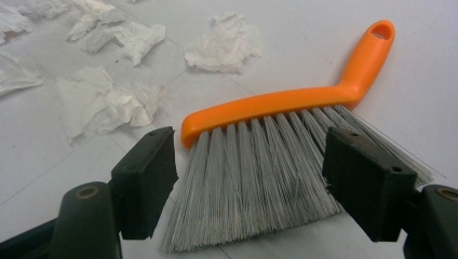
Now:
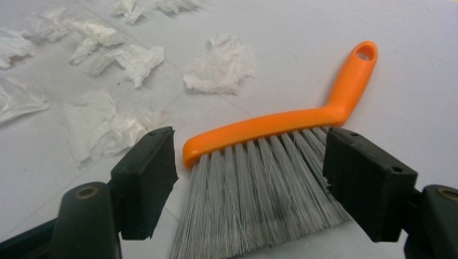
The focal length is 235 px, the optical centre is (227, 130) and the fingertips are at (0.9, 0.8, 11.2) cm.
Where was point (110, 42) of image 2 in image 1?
[109, 19]
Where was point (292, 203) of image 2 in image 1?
[299, 185]
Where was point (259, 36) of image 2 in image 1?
[267, 15]
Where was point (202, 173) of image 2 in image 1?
[201, 151]
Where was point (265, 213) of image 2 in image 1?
[269, 194]
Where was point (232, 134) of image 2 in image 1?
[235, 111]
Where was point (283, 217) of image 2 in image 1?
[289, 199]
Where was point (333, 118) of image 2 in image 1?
[346, 97]
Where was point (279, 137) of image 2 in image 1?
[286, 116]
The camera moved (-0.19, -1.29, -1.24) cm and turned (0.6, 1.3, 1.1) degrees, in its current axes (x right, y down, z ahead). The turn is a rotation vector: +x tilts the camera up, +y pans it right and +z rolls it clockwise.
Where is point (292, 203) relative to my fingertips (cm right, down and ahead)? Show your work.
Match in image 1: (299, 185)
Lens distortion: small
Corrected for the turn = (299, 185) rotated by (-0.6, -1.3, -1.1) degrees = (294, 186)
Shift in y = 186 - 203 = -17 px
Pixels from centre = 186 - 130 = 56 px
Depth = (focal length × move down - pixels from centre × move ahead) / shift = (235 × (-1.29) - 56 × (-1.24)) / (-17) = (-303.15 - (-69.44)) / (-17) = -233.71 / (-17) = 13.7 cm
Right of the camera = (x - centre x) × depth / focal length = (292 - 227) × 13.7 / 235 = 3.8 cm
Down from the camera = (y - centre y) × depth / focal length = (203 - 130) × 13.7 / 235 = 4.3 cm
From the fingertips = (right, down, depth) - fingertips = (3.8, 4.3, 13.7) - (0.9, 0.8, 11.2) = (2.9, 3.5, 2.5) cm
Between the fingers? no
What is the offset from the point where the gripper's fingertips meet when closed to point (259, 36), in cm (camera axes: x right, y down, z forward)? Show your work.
Match in image 1: (267, 15)
Lens distortion: small
Corrected for the turn = (267, 15) rotated by (-0.6, -1.3, -1.1) degrees = (259, 18)
Shift in y = 18 - 36 = -18 px
Pixels from centre = 18 - 130 = -112 px
Depth = (focal length × move down - pixels from centre × move ahead) / shift = (235 × (-1.29) - (-112) × (-1.24)) / (-18) = (-303.15 - 138.88) / (-18) = -442.03 / (-18) = 24.6 cm
Right of the camera = (x - centre x) × depth / focal length = (259 - 227) × 24.6 / 235 = 3.3 cm
Down from the camera = (y - centre y) × depth / focal length = (36 - 130) × 24.6 / 235 = -9.8 cm
From the fingertips = (right, down, depth) - fingertips = (3.3, -9.8, 24.6) - (0.9, 0.8, 11.2) = (2.4, -10.6, 13.4) cm
Between the fingers? no
